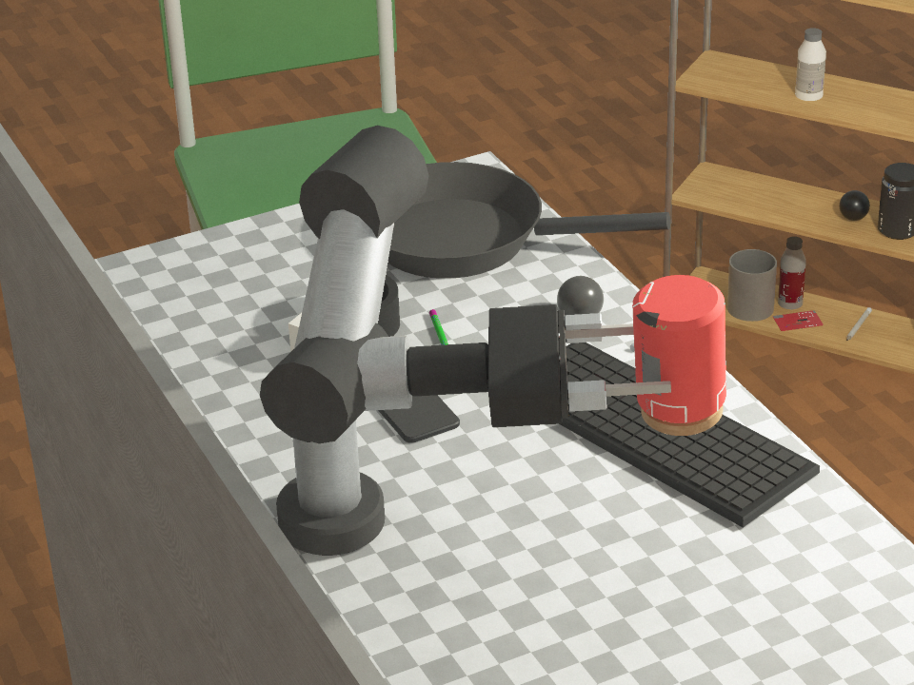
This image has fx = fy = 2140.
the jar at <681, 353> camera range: 189 cm.
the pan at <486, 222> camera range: 278 cm.
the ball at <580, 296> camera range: 255 cm.
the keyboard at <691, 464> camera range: 232 cm.
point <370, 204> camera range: 196 cm.
